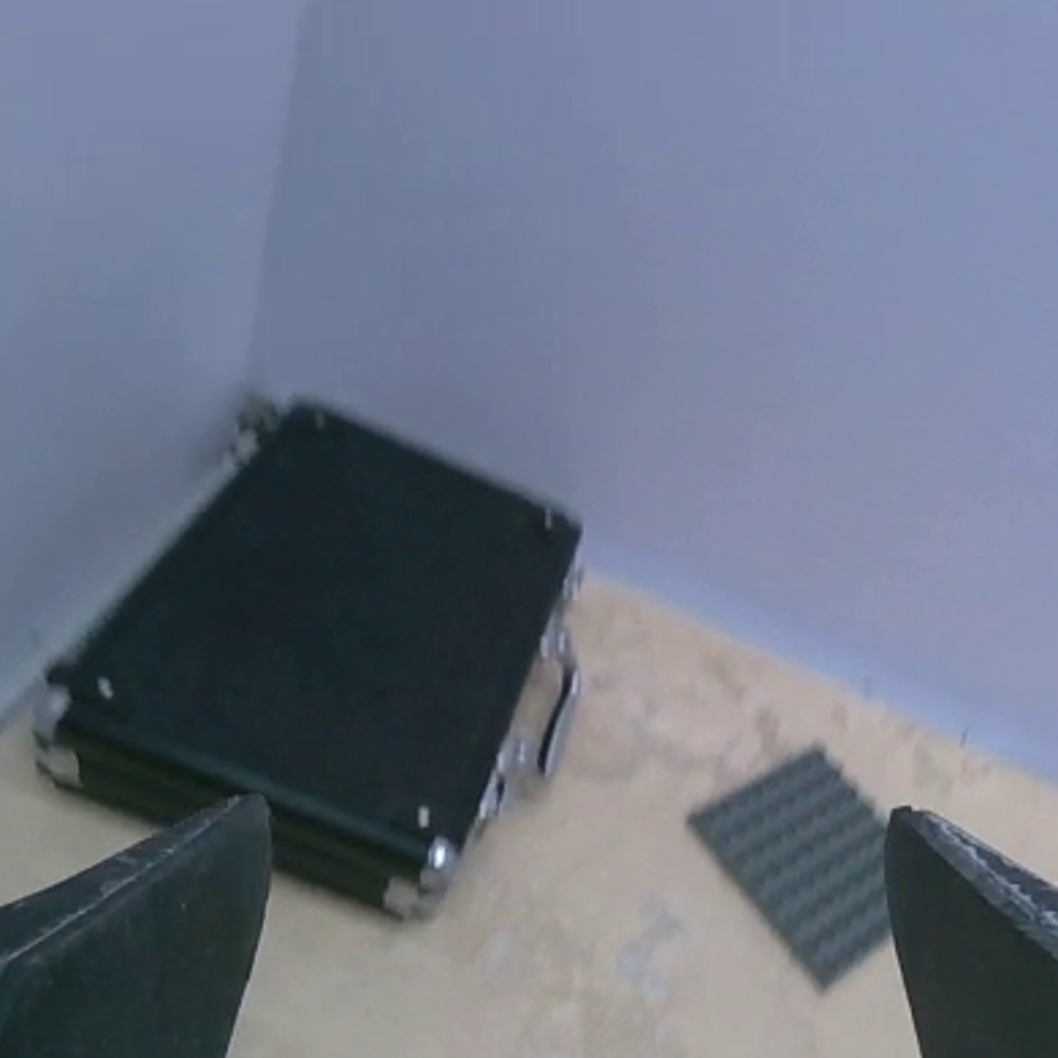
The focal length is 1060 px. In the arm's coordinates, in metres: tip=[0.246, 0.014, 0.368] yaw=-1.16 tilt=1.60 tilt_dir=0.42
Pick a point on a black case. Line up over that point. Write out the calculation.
Black case: at (337, 636)
Spot straight below the gripper: below the image
Gap right in the image ≈ -0.045 m
Gap up in the image ≈ 0.307 m
Image right, in the arm's axes = (cos(yaw), sin(yaw)) = (cos(-1.16), sin(-1.16)) = (0.399, -0.917)
Image up, in the arm's axes = (-sin(yaw), cos(yaw)) = (0.917, 0.399)
Move = gap right × image right + gap up × image up = -0.045 × (0.399, -0.917) + 0.307 × (0.917, 0.399) = (0.264, 0.164) m
Target = tip + move = (0.246, 0.014) + (0.264, 0.164) = (0.510, 0.178) m
Length of the move = √(0.264² + 0.164²) = 0.311 m
Lined up already (within 0.02 m)? 0.311 ≥ 0.02, so no
